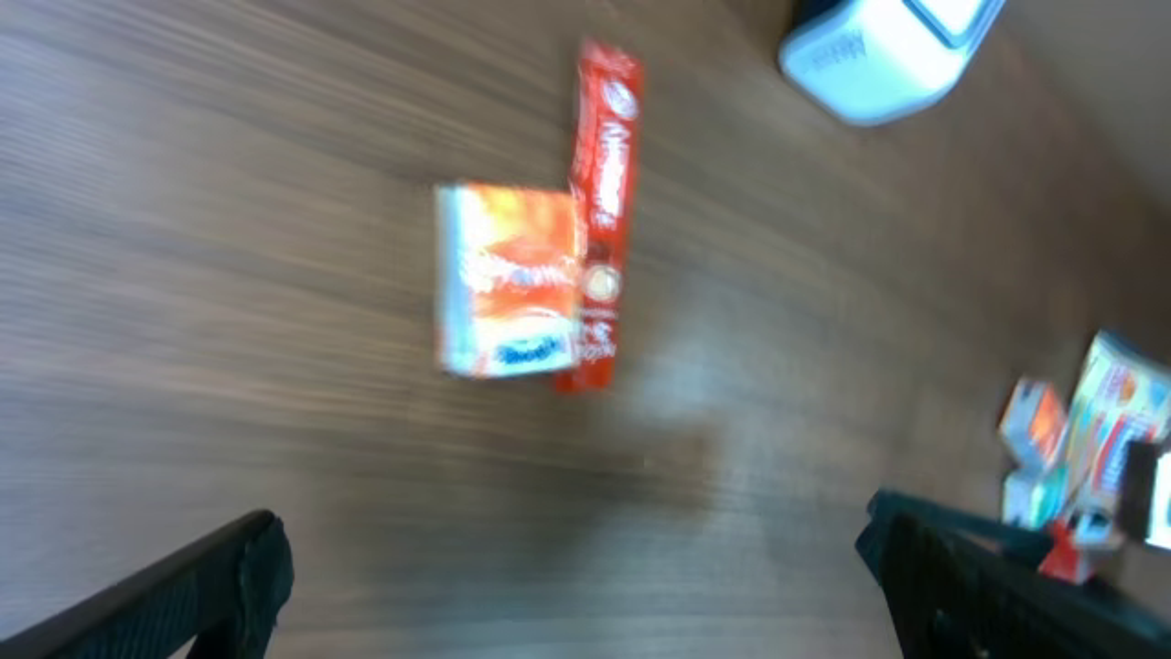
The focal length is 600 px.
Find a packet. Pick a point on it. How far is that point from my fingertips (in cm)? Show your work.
Where the fingertips would meet: at (580, 541), depth ~ 9.5 cm
Packet: at (604, 171), depth ~ 27.1 cm
Ahead = object depth - fingertip depth = 27.1 - 9.5 = 17.6 cm
Right of the fingertips ~ 0.9 cm
Down from the fingertips ~ -10.7 cm
Straight-line distance = sqrt(ahead**2 + right**2 + down**2) = sqrt(17.6**2 + 0.9**2 + (-10.7)**2) = 20.6 cm
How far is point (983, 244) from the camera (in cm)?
47.8
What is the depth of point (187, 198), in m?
0.198
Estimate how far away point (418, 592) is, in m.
0.258
